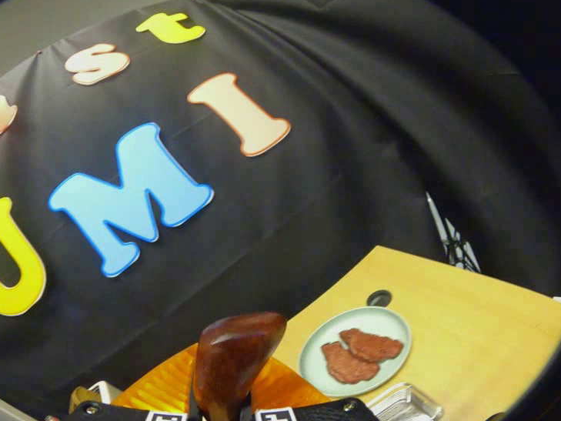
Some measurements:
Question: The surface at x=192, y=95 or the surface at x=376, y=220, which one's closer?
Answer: The surface at x=192, y=95

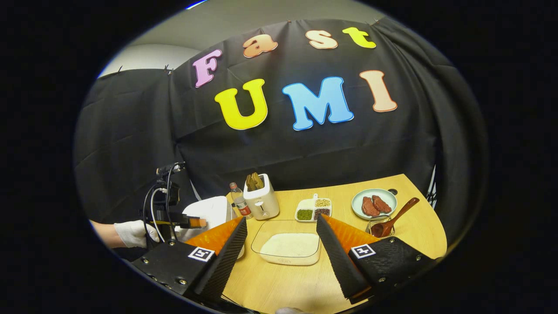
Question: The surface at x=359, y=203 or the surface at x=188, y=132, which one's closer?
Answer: The surface at x=359, y=203

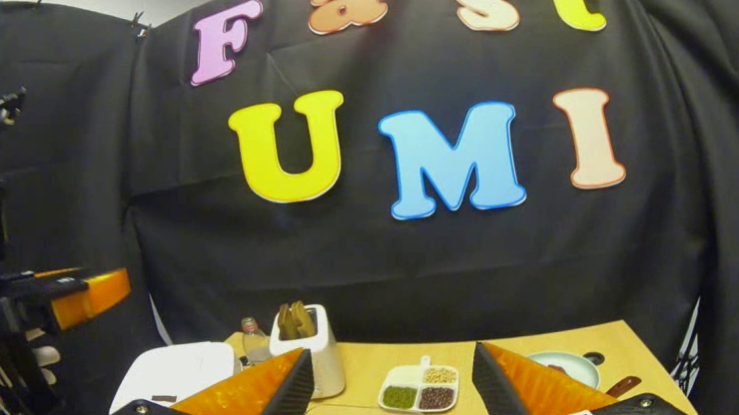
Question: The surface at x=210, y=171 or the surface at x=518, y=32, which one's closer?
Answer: The surface at x=518, y=32

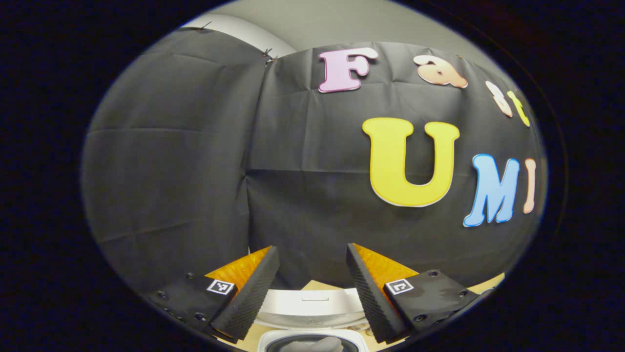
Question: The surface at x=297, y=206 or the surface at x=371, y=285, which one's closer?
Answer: The surface at x=371, y=285

